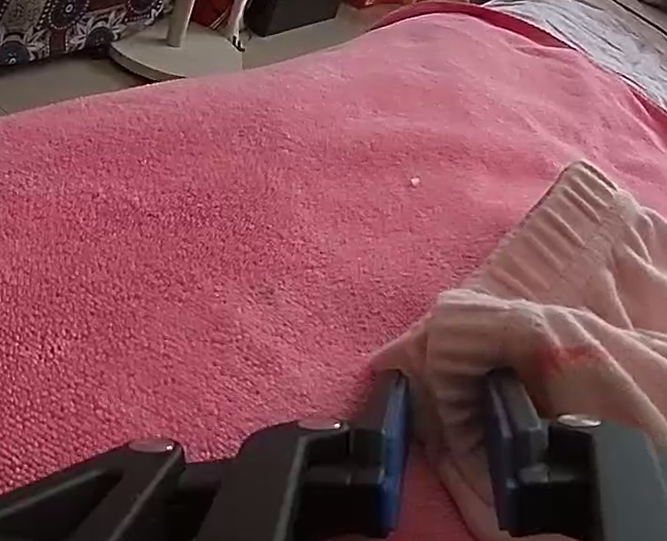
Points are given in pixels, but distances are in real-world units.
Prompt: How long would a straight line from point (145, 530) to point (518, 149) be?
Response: 233mm

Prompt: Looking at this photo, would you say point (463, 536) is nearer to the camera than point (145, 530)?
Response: no

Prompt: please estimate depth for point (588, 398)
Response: 142mm

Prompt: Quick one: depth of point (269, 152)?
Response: 203mm

